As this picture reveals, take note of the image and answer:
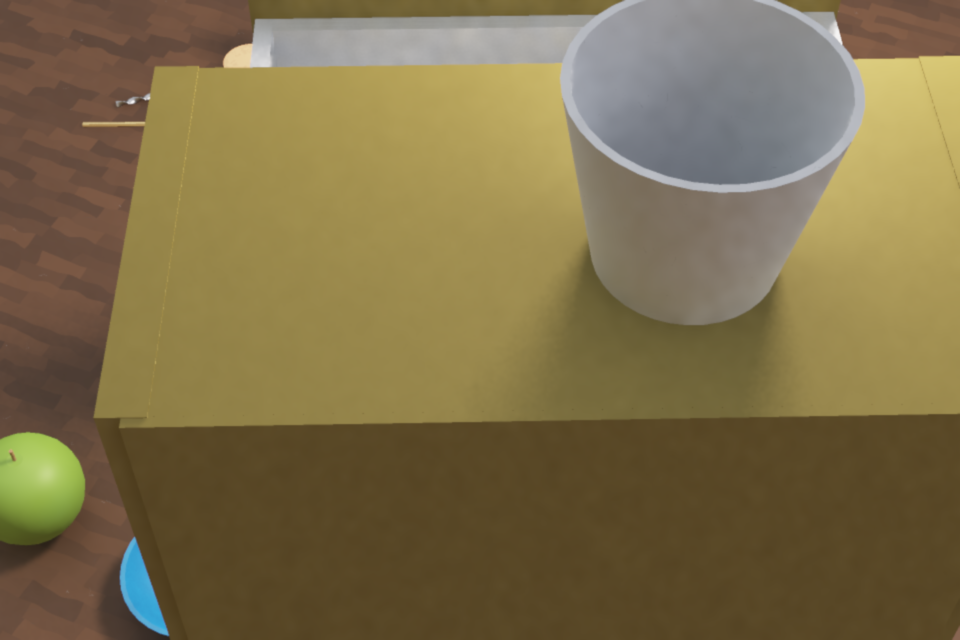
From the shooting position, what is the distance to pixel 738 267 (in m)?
0.455

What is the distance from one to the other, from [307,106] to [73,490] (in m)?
0.494

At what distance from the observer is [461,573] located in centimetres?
53.4

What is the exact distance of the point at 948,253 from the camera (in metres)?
0.505

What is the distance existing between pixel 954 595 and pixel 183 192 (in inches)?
12.61

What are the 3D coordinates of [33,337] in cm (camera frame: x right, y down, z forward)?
(-33.1, 1.3, 109.7)

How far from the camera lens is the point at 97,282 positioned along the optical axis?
113.1cm

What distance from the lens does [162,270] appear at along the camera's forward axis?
19.64 inches

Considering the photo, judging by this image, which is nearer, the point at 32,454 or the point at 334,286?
the point at 334,286

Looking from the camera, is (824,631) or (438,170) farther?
(824,631)

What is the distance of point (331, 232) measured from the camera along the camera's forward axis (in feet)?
1.675

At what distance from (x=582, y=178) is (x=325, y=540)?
0.518 ft

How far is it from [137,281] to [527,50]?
0.236 m

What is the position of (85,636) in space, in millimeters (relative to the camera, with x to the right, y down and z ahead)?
(-251, 202, 944)

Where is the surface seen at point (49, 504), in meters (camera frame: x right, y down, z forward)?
(-0.275, 0.118, 0.946)

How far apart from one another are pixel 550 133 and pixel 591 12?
131mm

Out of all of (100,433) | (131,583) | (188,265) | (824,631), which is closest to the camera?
(100,433)

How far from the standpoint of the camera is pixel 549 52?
65.9 cm

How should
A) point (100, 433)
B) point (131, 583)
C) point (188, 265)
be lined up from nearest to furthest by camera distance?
point (100, 433) < point (188, 265) < point (131, 583)

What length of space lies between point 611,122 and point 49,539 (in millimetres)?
616

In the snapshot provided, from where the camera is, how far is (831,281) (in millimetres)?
497

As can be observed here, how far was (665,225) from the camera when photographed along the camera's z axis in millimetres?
437

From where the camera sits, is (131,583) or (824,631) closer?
(824,631)
